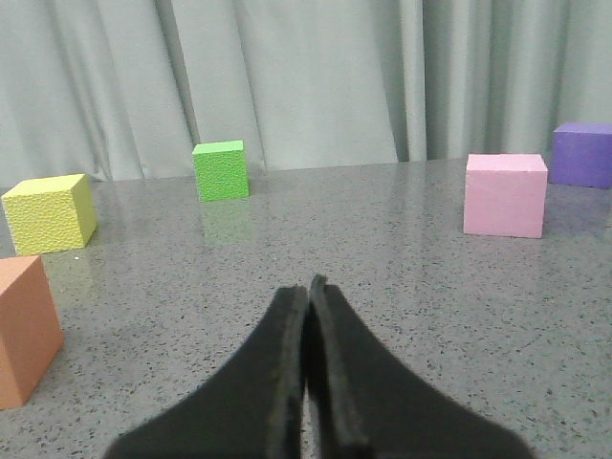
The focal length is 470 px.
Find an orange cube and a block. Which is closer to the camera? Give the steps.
Orange cube: at (31, 332), depth ≈ 26.7 cm
Block: at (50, 210), depth ≈ 44.1 cm
Depths: 26.7 < 44.1
Closer to the camera: orange cube
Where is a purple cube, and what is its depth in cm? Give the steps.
Location: (580, 163)
Opposite edges: (580, 184), (583, 123)
Size in the image = √((583 − 580)² + (184 − 123)²) = 61 px
Actual size ≈ 7.0 cm
Depth = focal length × actual size / size in the image = 470 × 7.0 / 61 = 53.9 cm
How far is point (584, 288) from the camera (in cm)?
31.9
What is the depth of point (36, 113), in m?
0.681
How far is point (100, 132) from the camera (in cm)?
69.9
